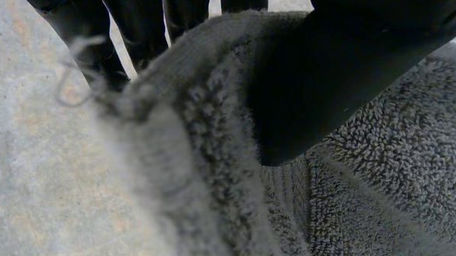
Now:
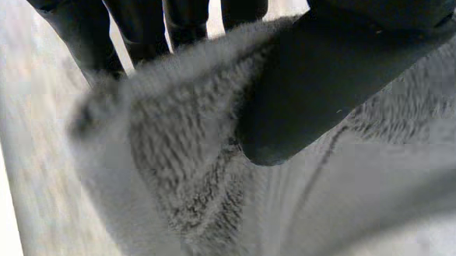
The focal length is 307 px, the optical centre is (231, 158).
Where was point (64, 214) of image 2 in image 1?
out of view
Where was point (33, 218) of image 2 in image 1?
out of view
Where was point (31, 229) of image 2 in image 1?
out of view
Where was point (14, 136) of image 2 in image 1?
out of view
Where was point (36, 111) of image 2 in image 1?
out of view
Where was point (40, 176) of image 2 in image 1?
out of view
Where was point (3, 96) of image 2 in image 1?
out of view
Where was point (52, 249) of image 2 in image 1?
out of view
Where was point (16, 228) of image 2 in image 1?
out of view
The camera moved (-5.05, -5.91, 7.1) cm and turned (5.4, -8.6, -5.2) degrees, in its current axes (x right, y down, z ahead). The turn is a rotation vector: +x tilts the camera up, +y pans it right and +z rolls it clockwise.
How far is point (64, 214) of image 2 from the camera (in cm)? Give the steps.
Same point in image 1: out of view, so can't triangulate
Depth ≈ 58.4 cm
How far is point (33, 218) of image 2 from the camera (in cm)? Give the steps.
Same point in image 1: out of view, so can't triangulate
Depth ≈ 57.8 cm
